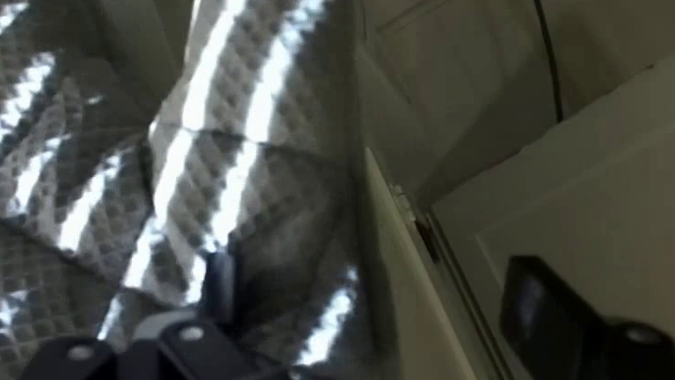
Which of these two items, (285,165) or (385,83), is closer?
(285,165)

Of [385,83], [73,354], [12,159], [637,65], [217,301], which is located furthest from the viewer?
[637,65]

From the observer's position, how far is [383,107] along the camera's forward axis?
3.113 ft

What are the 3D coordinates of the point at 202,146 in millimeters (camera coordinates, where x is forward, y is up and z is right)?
(154, 10, -32)

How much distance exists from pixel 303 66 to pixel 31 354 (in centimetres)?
9.2

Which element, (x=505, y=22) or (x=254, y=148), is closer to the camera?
(x=254, y=148)

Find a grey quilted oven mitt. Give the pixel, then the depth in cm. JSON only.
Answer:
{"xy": [97, 196], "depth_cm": 16.0}

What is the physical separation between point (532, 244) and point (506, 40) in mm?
366

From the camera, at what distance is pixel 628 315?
0.936 m

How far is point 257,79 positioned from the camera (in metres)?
0.155

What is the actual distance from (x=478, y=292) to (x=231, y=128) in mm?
937

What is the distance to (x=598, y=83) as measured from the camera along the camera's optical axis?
111.7 cm

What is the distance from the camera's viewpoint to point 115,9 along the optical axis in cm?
23.7

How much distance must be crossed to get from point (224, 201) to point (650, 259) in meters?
0.882

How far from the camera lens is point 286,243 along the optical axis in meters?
0.150

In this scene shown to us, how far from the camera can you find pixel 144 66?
22.6cm

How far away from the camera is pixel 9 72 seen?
0.173 meters

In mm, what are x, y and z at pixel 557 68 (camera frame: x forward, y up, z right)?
(1144, 194, 347)
